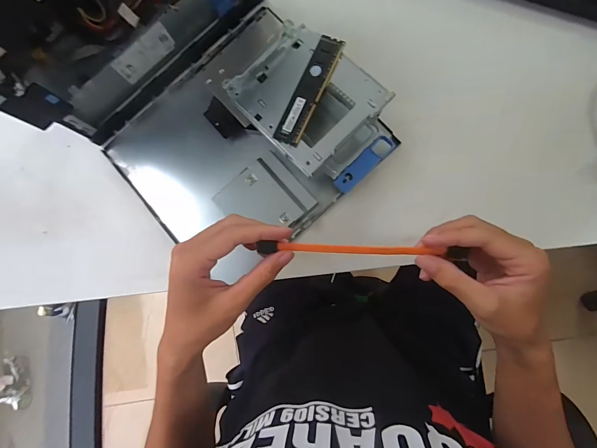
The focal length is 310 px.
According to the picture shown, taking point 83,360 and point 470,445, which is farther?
point 83,360

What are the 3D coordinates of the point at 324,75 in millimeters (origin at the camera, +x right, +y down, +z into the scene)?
(29, -167, 354)

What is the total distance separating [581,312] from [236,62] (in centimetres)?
126.7

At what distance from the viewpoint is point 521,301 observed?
25.6 cm

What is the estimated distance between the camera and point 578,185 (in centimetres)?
39.8

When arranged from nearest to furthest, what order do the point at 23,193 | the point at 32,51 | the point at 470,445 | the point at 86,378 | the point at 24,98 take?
1. the point at 470,445
2. the point at 24,98
3. the point at 32,51
4. the point at 23,193
5. the point at 86,378

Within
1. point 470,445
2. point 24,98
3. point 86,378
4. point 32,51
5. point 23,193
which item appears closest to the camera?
point 470,445

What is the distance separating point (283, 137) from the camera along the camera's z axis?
35.5cm

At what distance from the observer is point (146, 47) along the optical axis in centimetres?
38.7

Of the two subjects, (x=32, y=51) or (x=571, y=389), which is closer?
(x=32, y=51)

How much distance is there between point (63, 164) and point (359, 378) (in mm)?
496

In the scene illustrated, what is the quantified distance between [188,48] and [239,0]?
9.2 cm

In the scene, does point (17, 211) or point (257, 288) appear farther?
point (17, 211)

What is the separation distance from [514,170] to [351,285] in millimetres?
323

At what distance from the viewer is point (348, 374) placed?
0.38 metres

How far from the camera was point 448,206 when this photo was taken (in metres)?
0.54

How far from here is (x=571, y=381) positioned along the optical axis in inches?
48.60

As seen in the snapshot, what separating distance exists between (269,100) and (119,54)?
0.620 feet

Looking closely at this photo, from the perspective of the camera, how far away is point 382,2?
17.84 inches

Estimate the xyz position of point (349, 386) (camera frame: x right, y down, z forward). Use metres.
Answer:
(0.060, 0.189, 0.367)

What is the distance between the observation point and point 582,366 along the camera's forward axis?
117.5 centimetres

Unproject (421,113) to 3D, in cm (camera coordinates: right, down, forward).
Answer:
(19.9, -17.9, 50.9)

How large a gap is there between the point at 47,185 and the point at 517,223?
0.69 m
